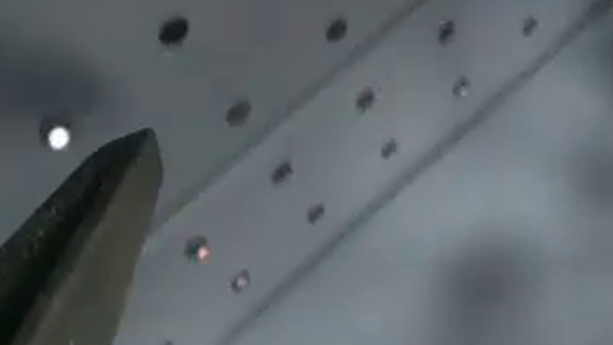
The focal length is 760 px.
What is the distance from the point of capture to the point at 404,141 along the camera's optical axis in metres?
0.19

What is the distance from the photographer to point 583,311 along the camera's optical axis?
17.8 centimetres

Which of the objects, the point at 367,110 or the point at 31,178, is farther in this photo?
the point at 367,110

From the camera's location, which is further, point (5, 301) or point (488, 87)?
point (488, 87)

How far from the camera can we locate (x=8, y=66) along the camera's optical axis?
0.401 feet

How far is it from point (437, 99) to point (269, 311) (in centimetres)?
7.0

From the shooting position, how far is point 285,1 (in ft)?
0.47

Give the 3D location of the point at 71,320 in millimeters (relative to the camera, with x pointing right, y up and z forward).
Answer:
(-28, -18, 96)

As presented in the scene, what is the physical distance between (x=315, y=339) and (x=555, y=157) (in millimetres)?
79

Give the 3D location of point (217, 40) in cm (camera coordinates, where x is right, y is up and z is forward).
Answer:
(-1.5, 2.4, 14.1)

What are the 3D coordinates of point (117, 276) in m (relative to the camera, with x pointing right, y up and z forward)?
(-0.026, -0.015, 0.112)

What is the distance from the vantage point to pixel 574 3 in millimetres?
198

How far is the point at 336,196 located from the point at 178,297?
4.5 cm

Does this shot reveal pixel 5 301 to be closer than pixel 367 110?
Yes

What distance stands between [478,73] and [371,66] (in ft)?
0.13

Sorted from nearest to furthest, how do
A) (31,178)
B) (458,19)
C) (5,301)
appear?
1. (5,301)
2. (31,178)
3. (458,19)

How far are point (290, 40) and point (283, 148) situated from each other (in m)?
0.03

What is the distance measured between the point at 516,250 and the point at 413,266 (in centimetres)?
2.7

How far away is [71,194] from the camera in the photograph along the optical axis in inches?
4.31

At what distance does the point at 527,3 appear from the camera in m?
0.19

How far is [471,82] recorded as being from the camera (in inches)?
7.64

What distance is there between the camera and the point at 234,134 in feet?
0.52

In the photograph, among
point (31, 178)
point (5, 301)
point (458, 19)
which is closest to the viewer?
point (5, 301)
